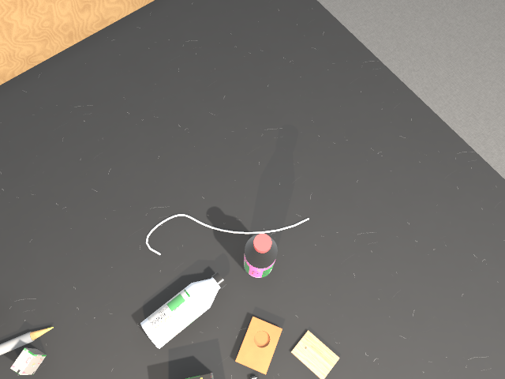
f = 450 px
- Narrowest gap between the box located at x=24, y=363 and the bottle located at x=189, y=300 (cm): 18.2 cm
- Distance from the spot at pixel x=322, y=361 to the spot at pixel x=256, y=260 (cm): 23.8 cm
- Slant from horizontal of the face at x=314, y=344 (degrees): 0°
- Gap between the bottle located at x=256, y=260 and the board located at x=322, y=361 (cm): 12.8 cm
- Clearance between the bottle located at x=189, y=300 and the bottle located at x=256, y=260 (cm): 4.7 cm
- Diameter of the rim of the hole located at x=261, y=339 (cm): 3.0 cm
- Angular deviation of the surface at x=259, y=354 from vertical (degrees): 90°
